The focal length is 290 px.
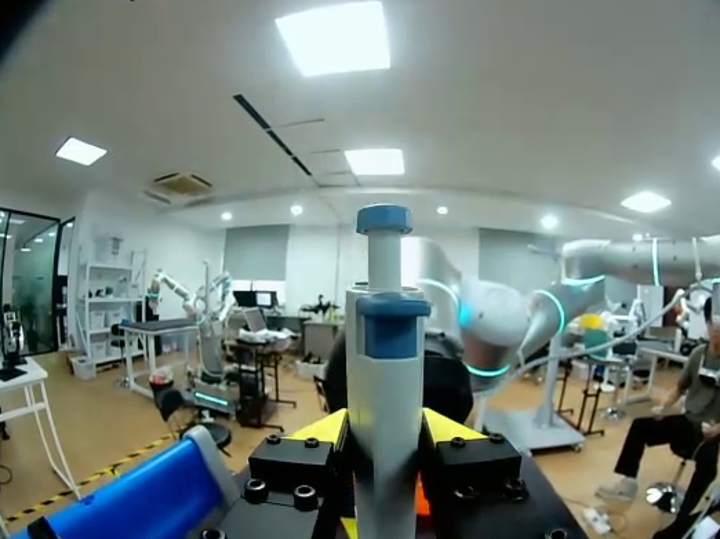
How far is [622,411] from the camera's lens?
1895mm

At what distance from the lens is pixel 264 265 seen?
5.88m

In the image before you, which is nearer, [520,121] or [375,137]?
[520,121]

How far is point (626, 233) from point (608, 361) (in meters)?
3.95

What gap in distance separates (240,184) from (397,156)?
2201 millimetres

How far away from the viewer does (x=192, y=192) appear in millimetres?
3793

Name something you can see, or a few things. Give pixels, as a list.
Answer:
- pipette (384, 372)

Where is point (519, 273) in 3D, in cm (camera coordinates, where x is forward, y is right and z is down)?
(500.7, 302.0, 2.0)

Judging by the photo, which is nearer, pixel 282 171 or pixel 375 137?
pixel 375 137

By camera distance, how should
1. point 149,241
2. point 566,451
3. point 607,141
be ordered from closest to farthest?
point 566,451 < point 607,141 < point 149,241

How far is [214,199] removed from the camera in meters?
4.10

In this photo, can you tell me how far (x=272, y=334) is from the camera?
2.34 m

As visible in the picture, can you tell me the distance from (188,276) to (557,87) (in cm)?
612.4

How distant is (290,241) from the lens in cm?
582.4

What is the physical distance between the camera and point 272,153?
9.537 ft

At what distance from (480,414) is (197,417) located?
235.0 cm

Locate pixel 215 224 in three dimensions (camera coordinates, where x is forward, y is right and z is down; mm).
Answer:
(5566, -3010, -1010)

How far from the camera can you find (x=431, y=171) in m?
3.31
